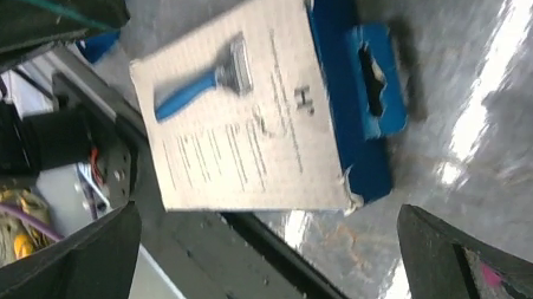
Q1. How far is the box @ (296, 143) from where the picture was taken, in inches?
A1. Approximately 9.1 inches.

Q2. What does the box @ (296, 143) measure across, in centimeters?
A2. Approximately 10.9 centimeters.

